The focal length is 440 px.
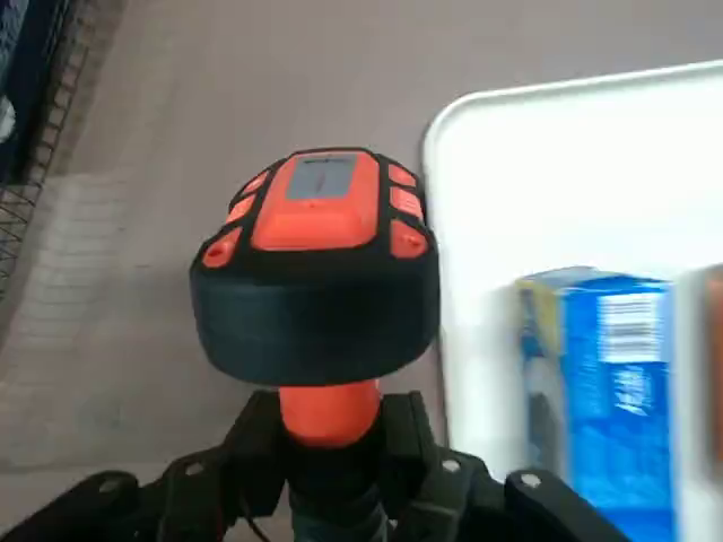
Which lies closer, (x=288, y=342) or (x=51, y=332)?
(x=288, y=342)

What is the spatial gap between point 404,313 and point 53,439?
0.336 metres

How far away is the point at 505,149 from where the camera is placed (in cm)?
26.0

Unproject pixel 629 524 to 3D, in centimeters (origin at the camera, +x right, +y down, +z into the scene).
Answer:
(13.3, 12.5, 21.8)

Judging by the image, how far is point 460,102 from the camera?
25.6 centimetres

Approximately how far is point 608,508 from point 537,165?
0.189 m

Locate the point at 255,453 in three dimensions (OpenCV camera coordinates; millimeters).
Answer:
(-27, 44, 107)

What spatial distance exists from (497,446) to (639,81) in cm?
23.5

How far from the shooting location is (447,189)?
0.869 feet

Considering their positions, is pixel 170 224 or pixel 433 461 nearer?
pixel 433 461

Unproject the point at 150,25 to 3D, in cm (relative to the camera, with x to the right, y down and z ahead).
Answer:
(-13.4, -15.7, 27.1)

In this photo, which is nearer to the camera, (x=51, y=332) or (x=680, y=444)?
(x=680, y=444)

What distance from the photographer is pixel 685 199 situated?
0.832 feet

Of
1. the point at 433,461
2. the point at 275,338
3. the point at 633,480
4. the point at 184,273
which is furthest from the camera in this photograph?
the point at 184,273

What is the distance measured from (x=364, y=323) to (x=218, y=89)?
9.62 inches

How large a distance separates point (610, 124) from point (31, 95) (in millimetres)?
349

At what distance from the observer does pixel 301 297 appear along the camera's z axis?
0.080 m

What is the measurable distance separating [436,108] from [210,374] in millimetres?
223

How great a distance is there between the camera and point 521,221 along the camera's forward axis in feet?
0.863

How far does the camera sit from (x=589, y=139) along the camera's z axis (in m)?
0.255

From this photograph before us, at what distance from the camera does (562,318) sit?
8.40 inches

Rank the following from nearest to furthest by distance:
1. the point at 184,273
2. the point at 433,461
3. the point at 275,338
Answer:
the point at 275,338, the point at 433,461, the point at 184,273

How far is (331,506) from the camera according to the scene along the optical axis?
0.118 m
